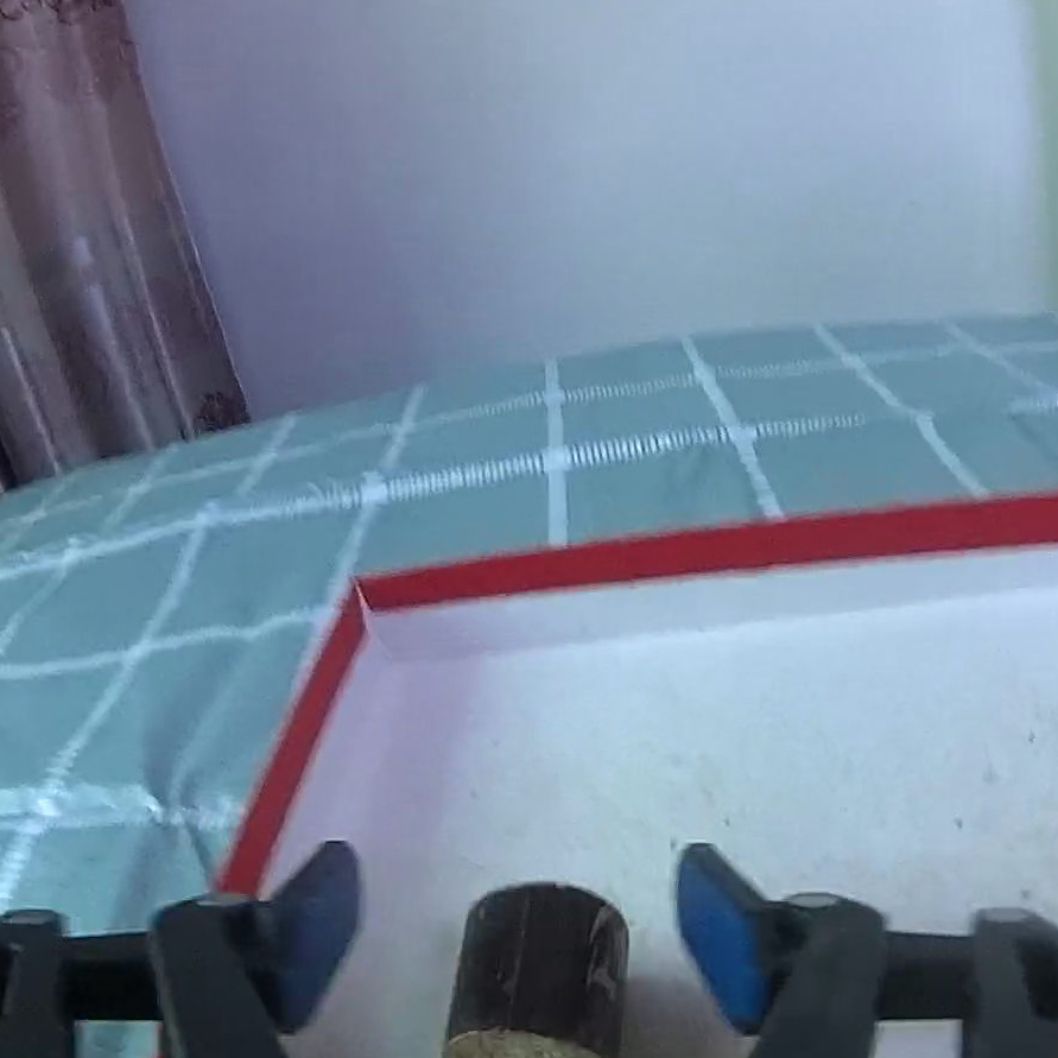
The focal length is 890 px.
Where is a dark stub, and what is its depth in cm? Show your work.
Pixel: (536, 995)
Endpoints: (453, 984), (624, 998)
Size in pixels = √((624 − 453)² + (998 − 984)²) = 172 px
Actual size ≈ 3.0 cm
Distance from the camera = focal length × actual size ÷ size in pixels = 890 × 3.0 ÷ 172 = 15.5 cm
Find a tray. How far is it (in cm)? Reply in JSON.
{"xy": [901, 524], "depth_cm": 26.2}
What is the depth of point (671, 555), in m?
0.276
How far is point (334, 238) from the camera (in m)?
1.081
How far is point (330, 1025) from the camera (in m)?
0.187
